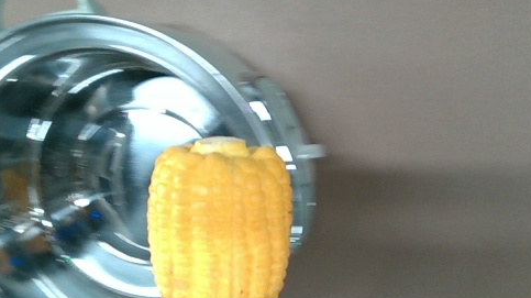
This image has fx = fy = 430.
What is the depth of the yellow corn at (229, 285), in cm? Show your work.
Actual size: about 4.4 cm
Opposite edges: (157, 285), (283, 285)
Size in pixels = 283 - 157 = 126 px
Distance = focal length * actual size / size in pixels = 430 * 4.4 / 126 = 15.0 cm
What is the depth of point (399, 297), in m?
0.373
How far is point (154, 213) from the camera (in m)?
0.146
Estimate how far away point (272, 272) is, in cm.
14.6
